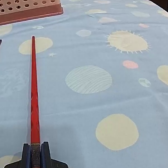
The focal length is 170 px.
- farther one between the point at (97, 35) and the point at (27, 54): the point at (97, 35)
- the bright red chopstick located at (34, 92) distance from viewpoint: 6.5 in
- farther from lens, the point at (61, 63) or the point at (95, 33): the point at (95, 33)
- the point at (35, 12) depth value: 13.9 in
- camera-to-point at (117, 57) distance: 8.6 in
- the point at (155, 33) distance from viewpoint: 11.0 in
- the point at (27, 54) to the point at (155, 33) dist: 8.5 in
